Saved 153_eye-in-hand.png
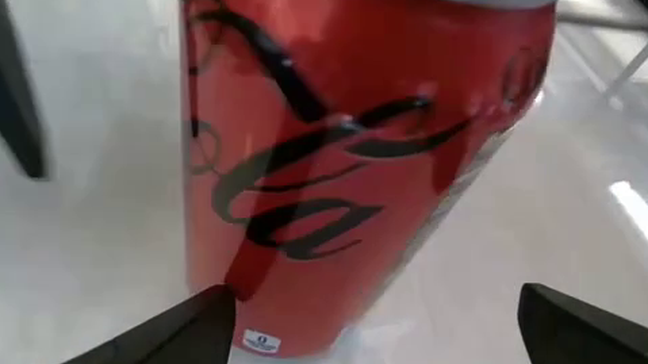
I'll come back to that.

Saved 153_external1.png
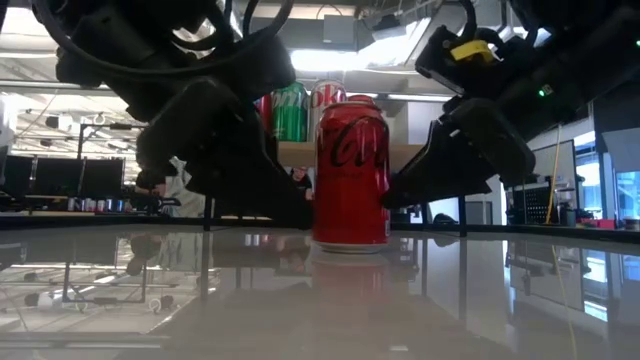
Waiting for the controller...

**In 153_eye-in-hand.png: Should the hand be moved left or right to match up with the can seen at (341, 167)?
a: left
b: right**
a

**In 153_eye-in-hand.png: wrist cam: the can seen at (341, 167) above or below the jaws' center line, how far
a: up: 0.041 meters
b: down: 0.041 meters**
a

